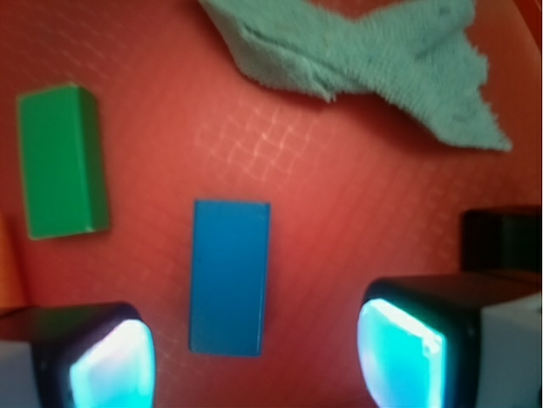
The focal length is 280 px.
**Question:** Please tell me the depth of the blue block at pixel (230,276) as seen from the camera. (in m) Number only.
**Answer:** 0.108

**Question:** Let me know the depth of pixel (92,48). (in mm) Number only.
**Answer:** 123

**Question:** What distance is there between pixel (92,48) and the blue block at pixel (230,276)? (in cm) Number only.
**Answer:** 12.2

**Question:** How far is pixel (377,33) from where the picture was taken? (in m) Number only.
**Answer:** 0.103

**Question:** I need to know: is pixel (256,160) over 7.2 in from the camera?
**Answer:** no

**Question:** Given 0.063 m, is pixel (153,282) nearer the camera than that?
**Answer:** no

